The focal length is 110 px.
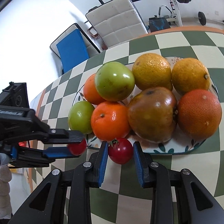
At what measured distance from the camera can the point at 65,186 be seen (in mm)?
61

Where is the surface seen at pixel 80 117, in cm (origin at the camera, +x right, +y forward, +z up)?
(-5.0, 16.6, -0.8)

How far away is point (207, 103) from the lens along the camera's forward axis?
6.6 centimetres

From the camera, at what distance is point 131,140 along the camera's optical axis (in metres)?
0.151

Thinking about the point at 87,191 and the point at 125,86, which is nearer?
the point at 87,191

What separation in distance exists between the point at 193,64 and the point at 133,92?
115 mm

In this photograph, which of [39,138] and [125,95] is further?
[125,95]

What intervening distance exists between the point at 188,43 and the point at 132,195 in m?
0.337

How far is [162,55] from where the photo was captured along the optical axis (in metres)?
0.189

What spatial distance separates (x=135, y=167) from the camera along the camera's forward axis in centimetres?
14.6

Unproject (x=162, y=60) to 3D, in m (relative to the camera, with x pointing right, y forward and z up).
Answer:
(0.066, 0.118, 0.069)

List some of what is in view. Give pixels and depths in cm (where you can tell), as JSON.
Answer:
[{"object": "blue-seated chair", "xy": [73, 46], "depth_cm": 75.8}, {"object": "padded white chair", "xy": [118, 20]}, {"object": "stemmed tomato", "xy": [120, 151], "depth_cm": 11.1}]

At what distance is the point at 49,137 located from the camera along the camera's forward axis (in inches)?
4.20

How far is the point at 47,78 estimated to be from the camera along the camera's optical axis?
0.852 metres

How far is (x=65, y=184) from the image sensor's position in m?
0.061

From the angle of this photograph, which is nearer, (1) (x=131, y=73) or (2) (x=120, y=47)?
(1) (x=131, y=73)

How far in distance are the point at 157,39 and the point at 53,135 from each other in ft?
1.010

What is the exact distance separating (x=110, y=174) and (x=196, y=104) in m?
0.166
